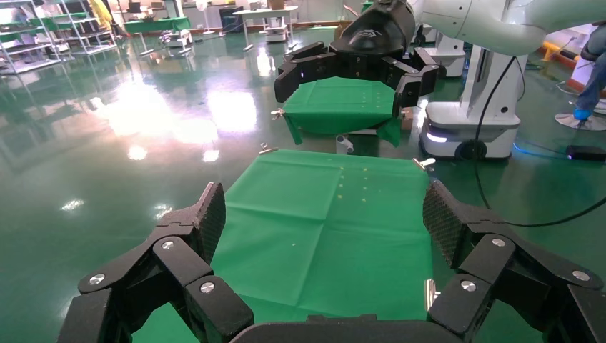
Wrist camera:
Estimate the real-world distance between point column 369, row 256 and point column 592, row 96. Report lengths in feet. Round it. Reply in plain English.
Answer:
About 11 ft apart.
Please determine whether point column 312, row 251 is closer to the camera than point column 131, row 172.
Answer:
Yes
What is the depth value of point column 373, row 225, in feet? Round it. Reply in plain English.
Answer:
Roughly 3 ft from the viewpoint.
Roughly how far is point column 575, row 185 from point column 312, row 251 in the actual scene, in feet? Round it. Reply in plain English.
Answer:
Just about 8 ft.
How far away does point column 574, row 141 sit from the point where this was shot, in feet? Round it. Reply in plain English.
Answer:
I'd say 9 ft.
